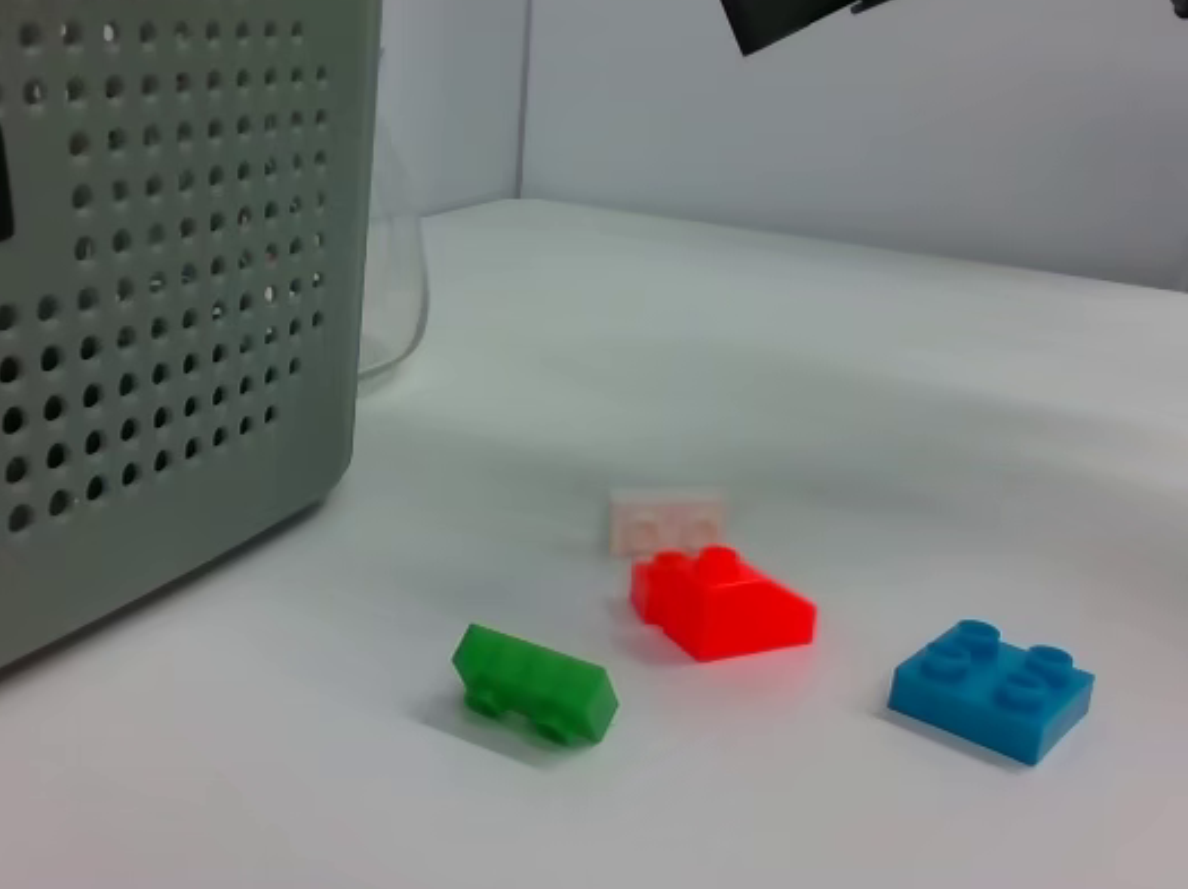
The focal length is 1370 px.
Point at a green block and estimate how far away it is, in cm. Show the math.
Pixel: (532, 686)
Endpoints: (453, 662), (611, 717)
Size in pixels = √((611 − 453)² + (717 − 662)²) = 167 px
Real size ≈ 3.4 cm
Distance from the camera = focal length × real size ÷ size in pixels = 1370 × 3.4 ÷ 167 = 27.9 cm
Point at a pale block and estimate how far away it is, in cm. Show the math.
Pixel: (666, 516)
Endpoints: (607, 524), (722, 524)
Size in pixels = 722 − 607 = 115 px
Real size ≈ 3.1 cm
Distance from the camera = focal length × real size ÷ size in pixels = 1370 × 3.1 ÷ 115 = 36.9 cm
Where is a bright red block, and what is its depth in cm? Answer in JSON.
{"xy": [718, 605], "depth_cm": 31.0}
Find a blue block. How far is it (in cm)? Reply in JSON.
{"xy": [990, 686], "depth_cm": 29.1}
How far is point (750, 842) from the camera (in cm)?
25.1
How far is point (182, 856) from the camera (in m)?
0.24
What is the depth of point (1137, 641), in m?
0.33
